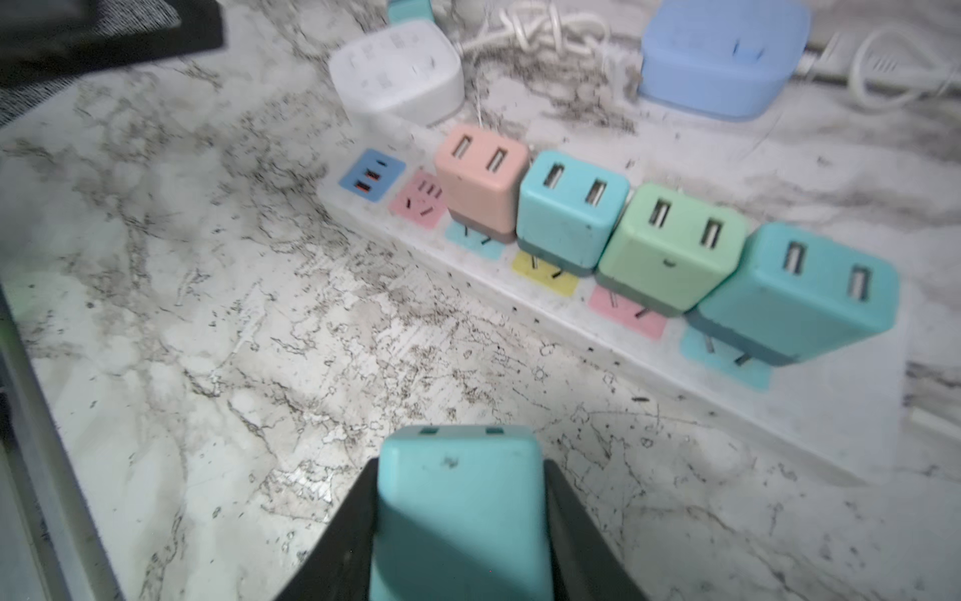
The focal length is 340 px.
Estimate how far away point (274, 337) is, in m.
0.22
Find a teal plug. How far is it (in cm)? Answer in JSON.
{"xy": [457, 520], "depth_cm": 7.4}
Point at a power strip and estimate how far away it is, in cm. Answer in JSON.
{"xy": [572, 333], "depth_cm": 16.7}
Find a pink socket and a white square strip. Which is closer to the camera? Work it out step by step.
Pink socket: pixel (418, 201), depth ≈ 21.3 cm
White square strip: pixel (398, 68), depth ≈ 27.7 cm
Comparison: 21.3 < 27.7
Closer: pink socket
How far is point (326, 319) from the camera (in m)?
0.22
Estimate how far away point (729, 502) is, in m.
0.15
